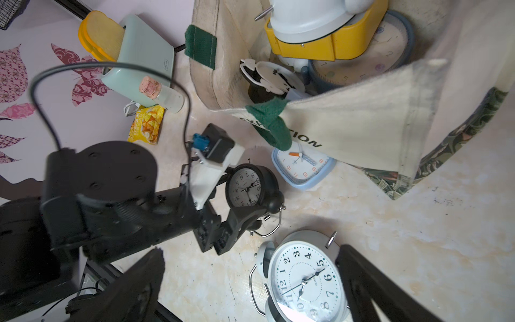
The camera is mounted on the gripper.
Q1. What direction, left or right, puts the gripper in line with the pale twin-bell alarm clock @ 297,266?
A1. From what I can see, right.

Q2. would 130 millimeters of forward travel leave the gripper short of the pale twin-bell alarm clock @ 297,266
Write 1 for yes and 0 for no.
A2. 0

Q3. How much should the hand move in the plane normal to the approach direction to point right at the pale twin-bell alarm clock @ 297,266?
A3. The gripper should go 66 millimeters right and 162 millimeters down.

